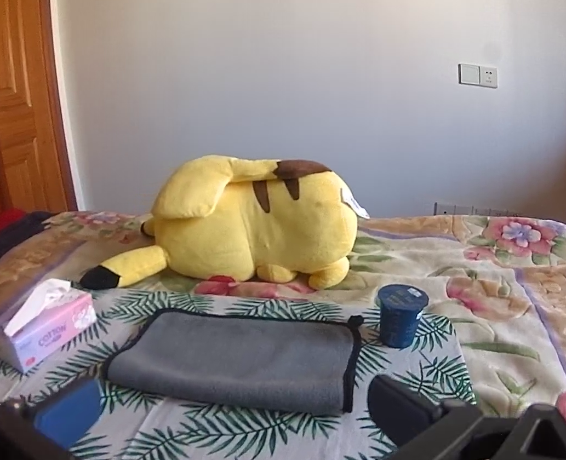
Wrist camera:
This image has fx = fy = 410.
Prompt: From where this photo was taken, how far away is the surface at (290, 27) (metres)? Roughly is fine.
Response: The surface at (290, 27) sits about 1.54 m away.

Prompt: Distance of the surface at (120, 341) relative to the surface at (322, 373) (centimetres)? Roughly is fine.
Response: It comes to 29 cm.

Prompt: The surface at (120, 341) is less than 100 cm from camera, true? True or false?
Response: True.

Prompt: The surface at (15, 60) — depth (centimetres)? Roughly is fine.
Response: Estimated at 145 cm.

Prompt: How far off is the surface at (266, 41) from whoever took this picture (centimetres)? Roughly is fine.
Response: 157 cm, roughly.

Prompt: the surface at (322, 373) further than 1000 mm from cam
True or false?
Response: False.

